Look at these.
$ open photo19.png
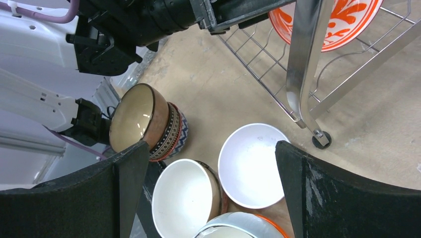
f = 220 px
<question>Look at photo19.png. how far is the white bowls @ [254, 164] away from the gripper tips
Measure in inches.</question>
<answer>7.9</answer>
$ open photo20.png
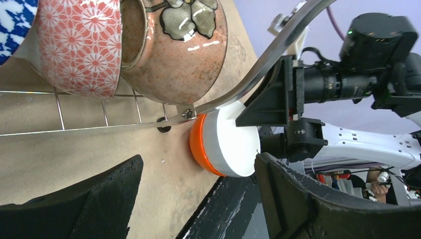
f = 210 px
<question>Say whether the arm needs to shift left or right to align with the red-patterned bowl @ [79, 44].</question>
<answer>left</answer>
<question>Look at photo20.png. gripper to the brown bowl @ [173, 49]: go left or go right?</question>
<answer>left</answer>
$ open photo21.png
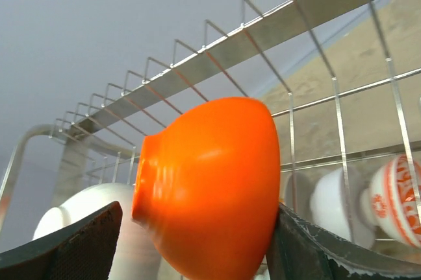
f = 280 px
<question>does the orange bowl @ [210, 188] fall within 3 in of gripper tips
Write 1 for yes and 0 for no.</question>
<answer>1</answer>
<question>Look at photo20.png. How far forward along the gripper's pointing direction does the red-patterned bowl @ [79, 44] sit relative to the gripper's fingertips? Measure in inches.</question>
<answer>1.5</answer>
